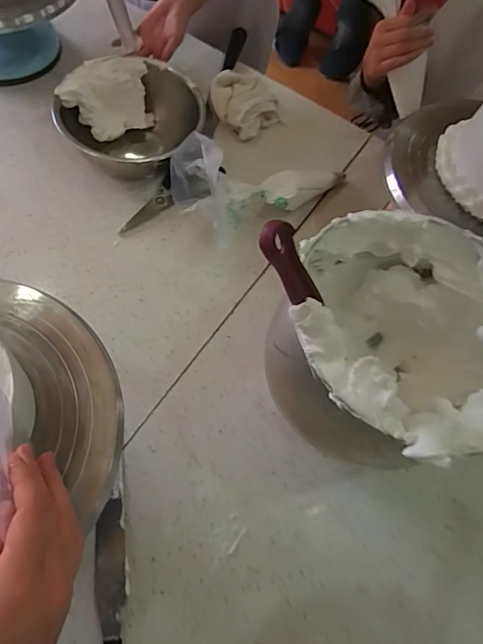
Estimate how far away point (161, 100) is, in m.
0.637
